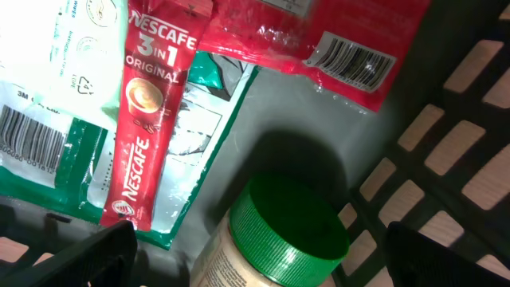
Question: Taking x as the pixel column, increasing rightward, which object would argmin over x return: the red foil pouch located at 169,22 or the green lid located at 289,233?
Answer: the red foil pouch

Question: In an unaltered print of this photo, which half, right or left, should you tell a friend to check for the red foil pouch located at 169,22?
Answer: left

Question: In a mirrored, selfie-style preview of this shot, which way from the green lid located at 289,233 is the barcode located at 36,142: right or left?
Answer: right

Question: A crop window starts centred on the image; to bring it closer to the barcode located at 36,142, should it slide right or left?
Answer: left

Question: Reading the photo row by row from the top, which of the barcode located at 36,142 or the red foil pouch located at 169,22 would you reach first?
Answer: the red foil pouch

